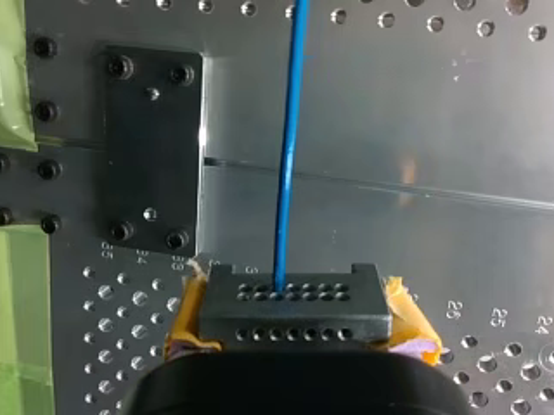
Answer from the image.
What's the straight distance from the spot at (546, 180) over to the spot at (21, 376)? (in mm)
Just about 305 mm.
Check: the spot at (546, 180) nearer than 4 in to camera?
no
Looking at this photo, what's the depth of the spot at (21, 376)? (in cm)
Depth: 31.4 cm.
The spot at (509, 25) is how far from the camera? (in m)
Approximately 0.211 m.
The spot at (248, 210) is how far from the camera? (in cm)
It's roughly 25.6 cm from the lens.
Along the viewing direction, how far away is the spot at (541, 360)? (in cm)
24.2 cm, roughly.
